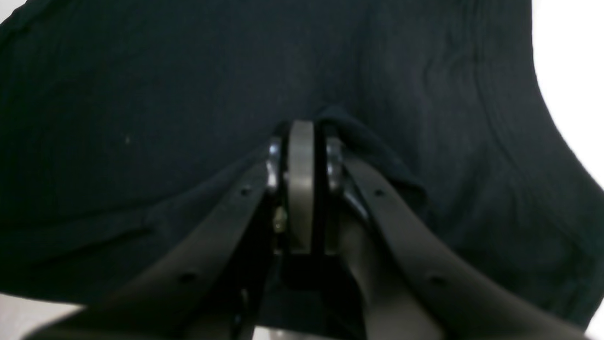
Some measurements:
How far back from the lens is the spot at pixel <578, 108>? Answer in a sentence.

The spot at pixel <578, 108> has a depth from the camera of 13.1 centimeters.

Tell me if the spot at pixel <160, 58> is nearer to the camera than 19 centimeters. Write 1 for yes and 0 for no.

0

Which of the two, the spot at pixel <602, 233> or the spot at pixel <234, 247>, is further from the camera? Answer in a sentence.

Of the spot at pixel <602, 233> and the spot at pixel <234, 247>, the one with the larger depth is the spot at pixel <602, 233>.

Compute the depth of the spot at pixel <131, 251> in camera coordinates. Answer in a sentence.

The depth of the spot at pixel <131, 251> is 23.2 centimeters.

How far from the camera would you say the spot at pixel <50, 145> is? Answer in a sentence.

From where the picture was taken, the spot at pixel <50, 145> is about 31.5 centimeters away.

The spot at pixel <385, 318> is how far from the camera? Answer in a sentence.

As far as I can tell, the spot at pixel <385, 318> is 6.8 centimeters from the camera.

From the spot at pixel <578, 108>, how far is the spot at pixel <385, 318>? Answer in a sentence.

A string stretched from the spot at pixel <578, 108> to the spot at pixel <385, 318> would measure 13.9 centimeters.

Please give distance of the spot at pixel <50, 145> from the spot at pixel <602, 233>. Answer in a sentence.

Measured in 3D, the distance from the spot at pixel <50, 145> to the spot at pixel <602, 233> is 43.6 centimeters.

